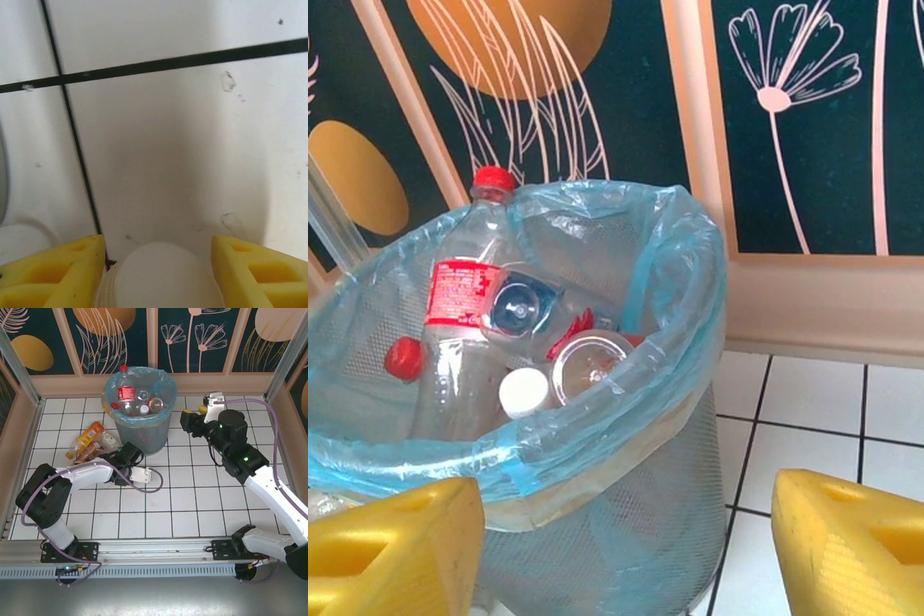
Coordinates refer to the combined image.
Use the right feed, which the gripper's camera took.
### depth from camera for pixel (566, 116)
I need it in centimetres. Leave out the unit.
54

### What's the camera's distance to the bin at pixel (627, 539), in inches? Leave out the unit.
11

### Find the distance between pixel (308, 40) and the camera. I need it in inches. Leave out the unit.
24

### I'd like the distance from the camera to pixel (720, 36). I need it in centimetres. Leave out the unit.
44

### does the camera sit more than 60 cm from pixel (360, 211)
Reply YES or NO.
YES

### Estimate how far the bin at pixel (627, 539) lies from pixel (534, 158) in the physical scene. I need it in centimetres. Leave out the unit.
45

